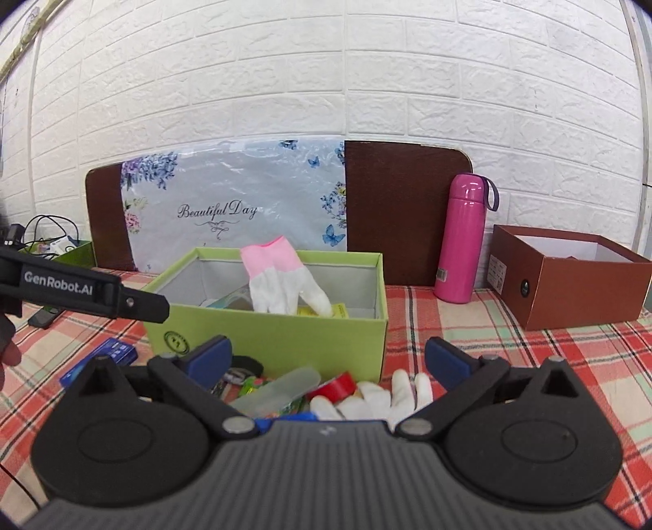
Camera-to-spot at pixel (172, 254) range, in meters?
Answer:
0.58 m
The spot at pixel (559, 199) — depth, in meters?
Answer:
0.45 m
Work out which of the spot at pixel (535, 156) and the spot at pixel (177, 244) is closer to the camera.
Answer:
the spot at pixel (535, 156)
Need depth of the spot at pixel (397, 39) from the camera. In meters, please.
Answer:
0.40 m
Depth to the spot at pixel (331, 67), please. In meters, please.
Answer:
0.44 m
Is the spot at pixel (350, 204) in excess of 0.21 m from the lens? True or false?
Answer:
true
